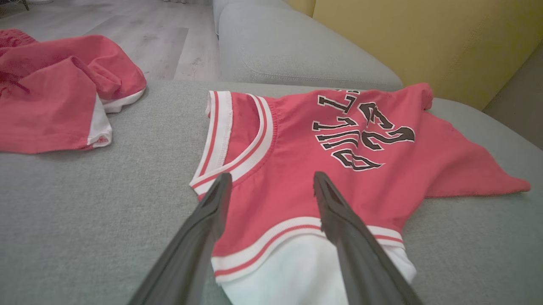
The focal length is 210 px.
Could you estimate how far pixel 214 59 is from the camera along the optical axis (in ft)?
4.723

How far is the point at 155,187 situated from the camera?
18.0 cm

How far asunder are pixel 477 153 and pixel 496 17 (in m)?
0.509

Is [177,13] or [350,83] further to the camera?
[177,13]

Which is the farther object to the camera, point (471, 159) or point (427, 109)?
point (427, 109)

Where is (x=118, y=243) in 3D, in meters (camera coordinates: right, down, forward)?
(-0.110, 0.059, 0.145)

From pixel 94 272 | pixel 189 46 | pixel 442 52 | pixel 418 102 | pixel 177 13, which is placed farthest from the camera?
pixel 177 13

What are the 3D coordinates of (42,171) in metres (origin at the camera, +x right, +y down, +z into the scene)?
(-0.206, 0.009, 0.175)

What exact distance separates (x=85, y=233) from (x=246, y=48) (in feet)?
2.065

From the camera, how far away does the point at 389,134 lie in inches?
11.40

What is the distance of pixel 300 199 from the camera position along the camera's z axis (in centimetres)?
17.8

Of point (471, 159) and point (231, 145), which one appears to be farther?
point (471, 159)

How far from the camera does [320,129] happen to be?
0.827 ft

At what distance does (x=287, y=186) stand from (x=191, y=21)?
2569 mm

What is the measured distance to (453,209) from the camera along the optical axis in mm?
219

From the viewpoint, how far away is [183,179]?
19.0 cm

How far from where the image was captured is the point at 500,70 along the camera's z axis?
1.999 ft

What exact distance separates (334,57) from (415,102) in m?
0.376

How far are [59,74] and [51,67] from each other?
0.017 m

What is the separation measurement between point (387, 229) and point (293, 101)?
0.161 m

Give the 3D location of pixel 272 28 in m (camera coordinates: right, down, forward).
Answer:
(0.002, -0.509, 0.779)

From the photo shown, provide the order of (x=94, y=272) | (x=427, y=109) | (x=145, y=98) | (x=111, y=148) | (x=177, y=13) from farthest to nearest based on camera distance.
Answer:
(x=177, y=13), (x=427, y=109), (x=145, y=98), (x=111, y=148), (x=94, y=272)

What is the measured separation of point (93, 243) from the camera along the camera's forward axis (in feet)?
0.466
